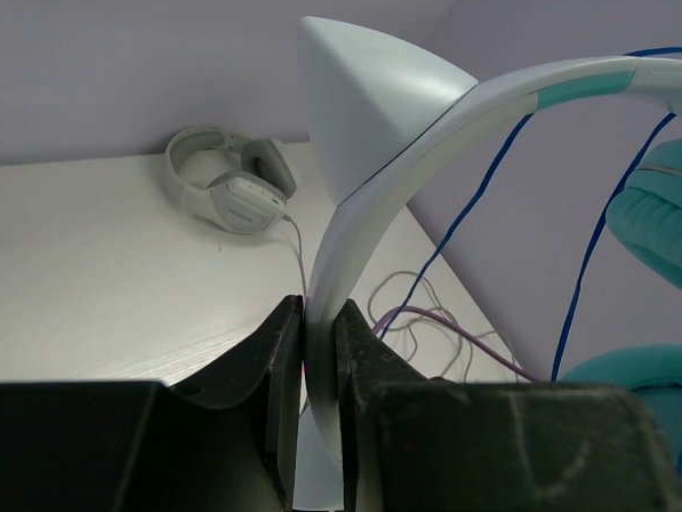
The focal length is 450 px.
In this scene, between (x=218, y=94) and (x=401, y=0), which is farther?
(x=401, y=0)

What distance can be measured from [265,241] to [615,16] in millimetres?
614

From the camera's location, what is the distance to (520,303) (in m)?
0.853

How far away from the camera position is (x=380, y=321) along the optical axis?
743 mm

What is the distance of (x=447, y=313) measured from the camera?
2.741 ft

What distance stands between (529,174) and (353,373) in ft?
2.605

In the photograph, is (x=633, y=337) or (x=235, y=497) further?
(x=633, y=337)

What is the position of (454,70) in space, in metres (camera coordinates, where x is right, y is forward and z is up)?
(0.029, 0.114, 0.047)

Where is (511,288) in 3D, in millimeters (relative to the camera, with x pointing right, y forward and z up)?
(327, 860, -63)

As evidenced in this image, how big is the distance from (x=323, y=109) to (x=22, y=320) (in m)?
0.508

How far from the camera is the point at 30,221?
0.542m

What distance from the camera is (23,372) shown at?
1.482 ft

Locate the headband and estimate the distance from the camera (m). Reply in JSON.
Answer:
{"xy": [368, 194], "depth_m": 0.111}

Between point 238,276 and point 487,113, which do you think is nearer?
point 487,113

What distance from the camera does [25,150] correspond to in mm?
572

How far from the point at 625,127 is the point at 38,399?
0.806 m

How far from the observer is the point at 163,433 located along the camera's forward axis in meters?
0.040

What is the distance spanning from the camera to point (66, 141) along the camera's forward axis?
595 mm
